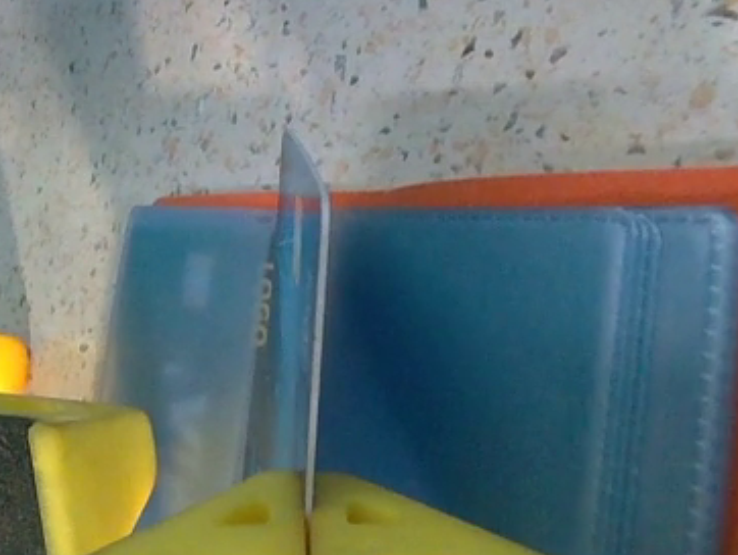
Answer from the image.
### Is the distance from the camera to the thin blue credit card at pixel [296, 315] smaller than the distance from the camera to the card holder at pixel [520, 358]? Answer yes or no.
no

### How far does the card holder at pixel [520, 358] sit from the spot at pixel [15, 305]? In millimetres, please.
Just about 188 mm.

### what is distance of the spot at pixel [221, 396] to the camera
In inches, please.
About 6.4 in from the camera.

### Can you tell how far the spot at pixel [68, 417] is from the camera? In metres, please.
Roughly 0.128 m.

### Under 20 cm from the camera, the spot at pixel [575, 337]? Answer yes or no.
yes

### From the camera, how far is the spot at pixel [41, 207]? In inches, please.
The depth is 9.4 in.

